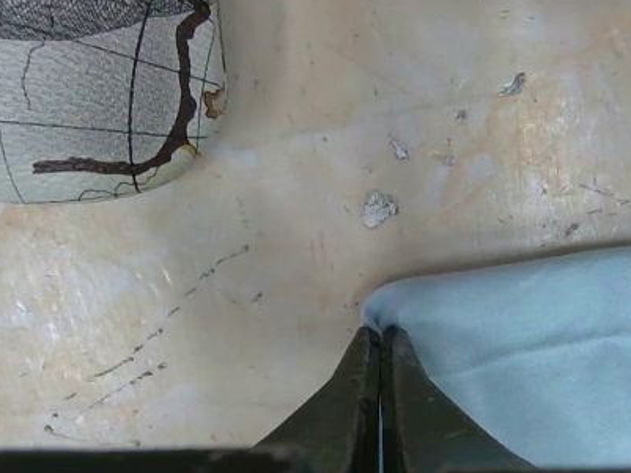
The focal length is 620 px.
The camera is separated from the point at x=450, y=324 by 14.6 cm.
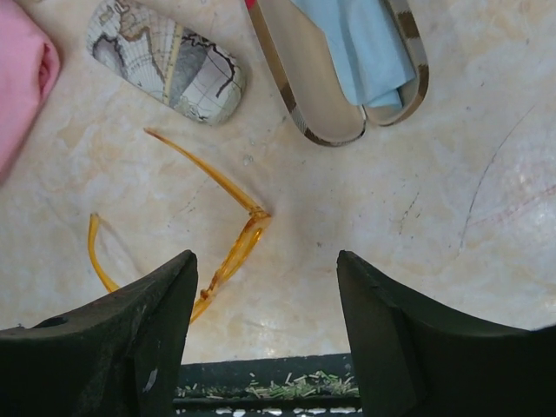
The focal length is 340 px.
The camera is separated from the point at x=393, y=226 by 24.4 cm.
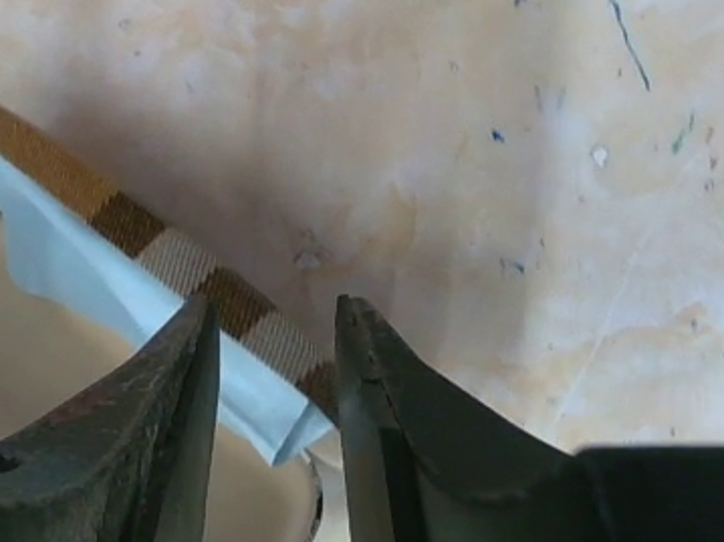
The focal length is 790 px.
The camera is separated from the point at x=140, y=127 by 24.2 cm.
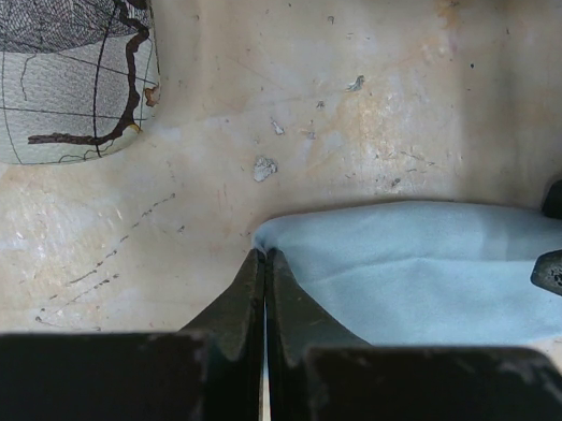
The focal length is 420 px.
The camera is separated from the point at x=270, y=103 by 14.3 cm.
